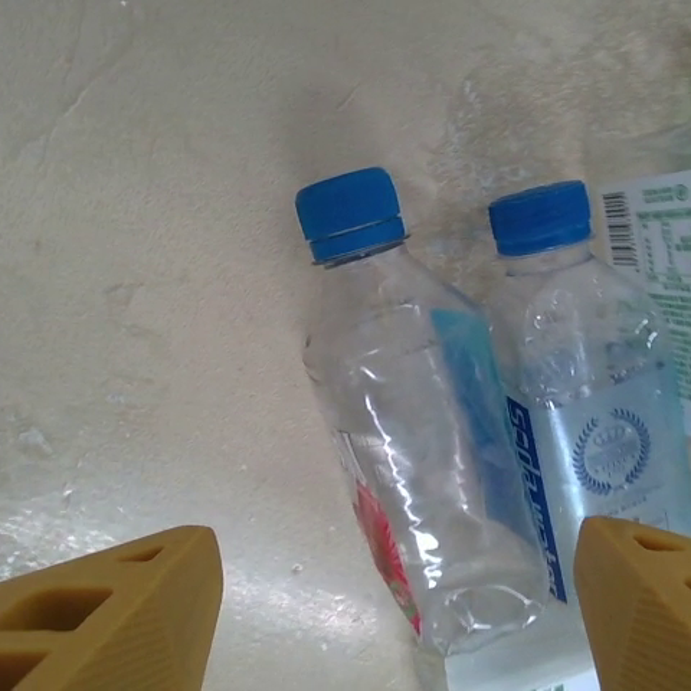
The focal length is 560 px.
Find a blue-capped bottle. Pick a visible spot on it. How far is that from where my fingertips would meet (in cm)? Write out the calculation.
Where the fingertips would meet: at (393, 546), depth ≈ 9.4 cm
Blue-capped bottle: at (588, 370), depth ≈ 17.8 cm
Forward = object depth − fingertip depth = 17.8 − 9.4 = 8.4 cm
Right of the fingertips ≈ 6.2 cm
Down from the fingertips ≈ -2.5 cm
Total distance = √(forward² + right² + down²) = √(8.4² + 6.2² + (-2.5)²) = 10.7 cm
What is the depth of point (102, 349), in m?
0.185
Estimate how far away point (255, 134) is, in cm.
18.8
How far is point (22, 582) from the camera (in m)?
0.072
